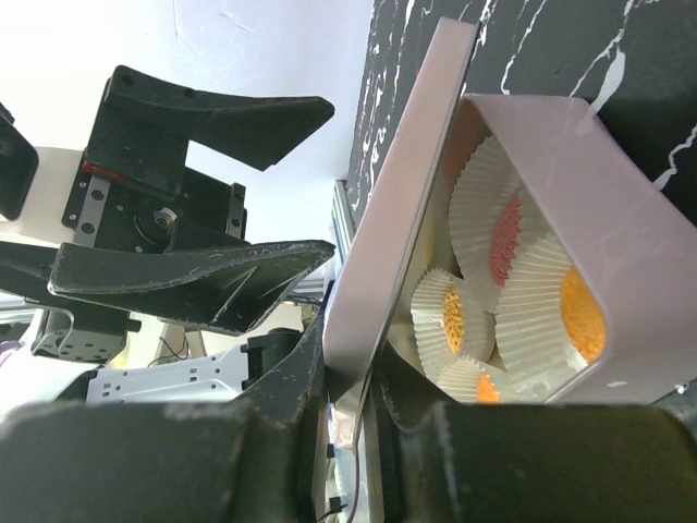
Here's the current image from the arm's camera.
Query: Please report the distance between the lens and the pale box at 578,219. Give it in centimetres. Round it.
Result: Looks like 12 cm.
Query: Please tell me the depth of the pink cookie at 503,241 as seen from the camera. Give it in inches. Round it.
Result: 8 in from the camera.
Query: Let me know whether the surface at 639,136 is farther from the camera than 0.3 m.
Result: No.
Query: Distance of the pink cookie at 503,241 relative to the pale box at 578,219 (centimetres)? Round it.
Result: About 9 cm.
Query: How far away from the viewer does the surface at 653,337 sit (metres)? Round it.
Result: It's about 0.10 m away.
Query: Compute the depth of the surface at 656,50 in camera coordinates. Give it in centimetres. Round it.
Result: Roughly 14 cm.
